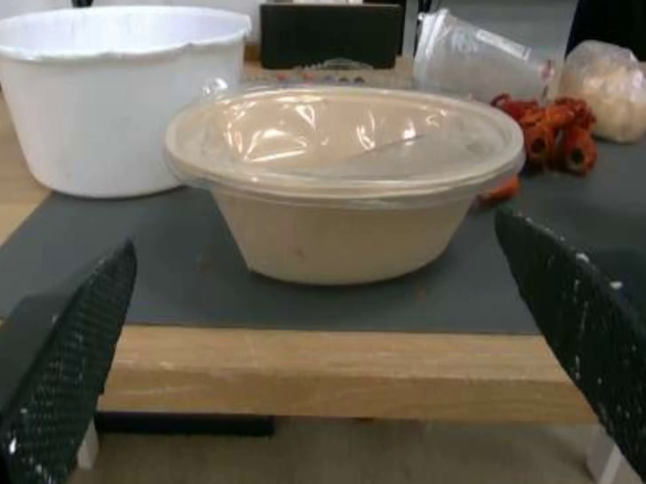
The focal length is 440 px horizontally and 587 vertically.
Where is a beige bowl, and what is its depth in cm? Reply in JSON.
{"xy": [340, 184], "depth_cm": 18.9}
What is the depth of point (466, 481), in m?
1.05
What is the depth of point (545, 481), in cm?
104.9
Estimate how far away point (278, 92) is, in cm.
30.7
